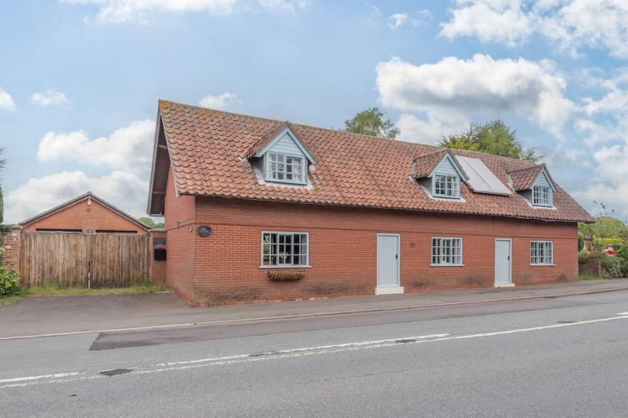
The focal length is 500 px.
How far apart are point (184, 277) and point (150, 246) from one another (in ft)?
13.1

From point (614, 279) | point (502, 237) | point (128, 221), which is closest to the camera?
point (502, 237)

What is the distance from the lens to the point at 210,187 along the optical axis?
14.9 metres

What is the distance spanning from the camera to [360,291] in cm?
1786

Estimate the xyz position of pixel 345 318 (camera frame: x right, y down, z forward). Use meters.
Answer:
(0.80, 2.75, 12.60)

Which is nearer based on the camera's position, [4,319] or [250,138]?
[4,319]

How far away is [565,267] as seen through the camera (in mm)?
24297

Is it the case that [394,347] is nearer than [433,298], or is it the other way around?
[394,347]

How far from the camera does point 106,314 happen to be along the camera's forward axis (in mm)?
13531

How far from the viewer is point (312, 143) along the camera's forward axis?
19.9 meters

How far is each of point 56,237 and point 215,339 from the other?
1091cm

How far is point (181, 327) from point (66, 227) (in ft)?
76.1

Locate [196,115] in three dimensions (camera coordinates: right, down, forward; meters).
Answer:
(-4.21, -3.34, 18.02)

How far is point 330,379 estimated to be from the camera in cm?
651

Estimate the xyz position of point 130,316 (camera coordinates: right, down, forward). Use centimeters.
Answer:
(-481, 281, 1315)

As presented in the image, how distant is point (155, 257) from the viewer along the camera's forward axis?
65.0 feet

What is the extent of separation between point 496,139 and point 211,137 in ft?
127

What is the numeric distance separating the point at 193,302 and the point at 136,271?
5358 mm

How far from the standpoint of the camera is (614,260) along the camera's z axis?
2634 cm

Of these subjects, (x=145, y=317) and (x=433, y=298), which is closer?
(x=145, y=317)

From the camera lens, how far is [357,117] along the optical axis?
4903 centimetres

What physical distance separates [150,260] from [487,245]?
13.8m

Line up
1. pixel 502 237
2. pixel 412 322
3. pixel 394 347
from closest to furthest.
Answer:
1. pixel 394 347
2. pixel 412 322
3. pixel 502 237
